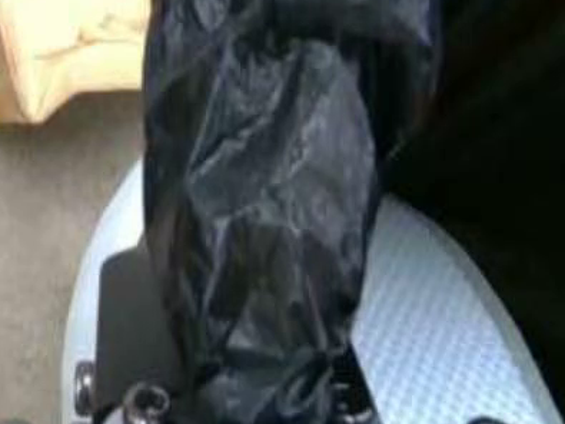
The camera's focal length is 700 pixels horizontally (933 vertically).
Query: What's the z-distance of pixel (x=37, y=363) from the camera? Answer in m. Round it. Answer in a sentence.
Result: From where the picture was taken, pixel (x=37, y=363) is about 0.45 metres away.
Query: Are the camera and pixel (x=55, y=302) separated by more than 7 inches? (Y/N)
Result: Y
